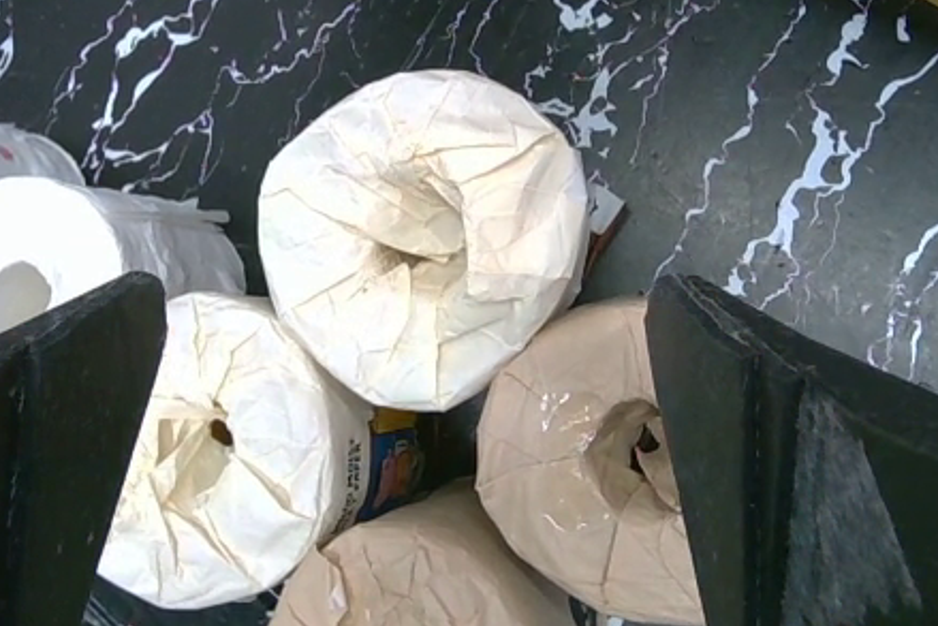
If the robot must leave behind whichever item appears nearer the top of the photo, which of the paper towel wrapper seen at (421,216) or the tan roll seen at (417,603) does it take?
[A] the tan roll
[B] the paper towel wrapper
[A] the tan roll
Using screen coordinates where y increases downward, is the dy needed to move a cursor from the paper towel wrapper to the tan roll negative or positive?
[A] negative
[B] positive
[B] positive
